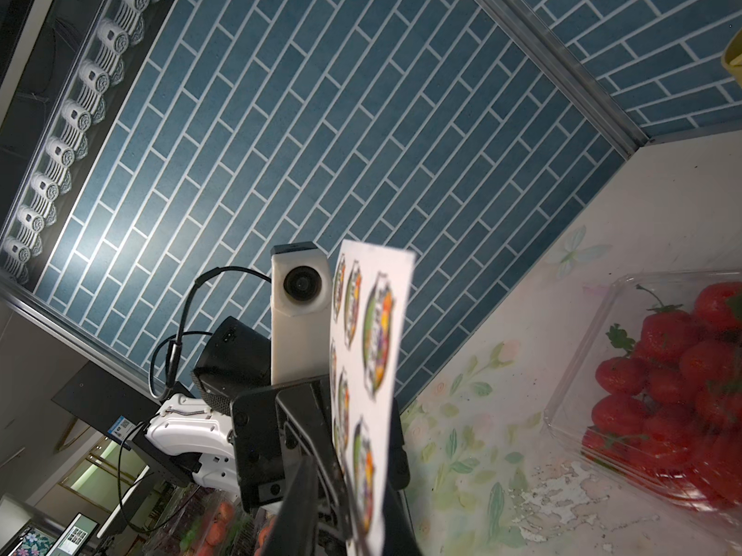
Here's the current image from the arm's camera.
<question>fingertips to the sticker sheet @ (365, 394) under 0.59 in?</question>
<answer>no</answer>
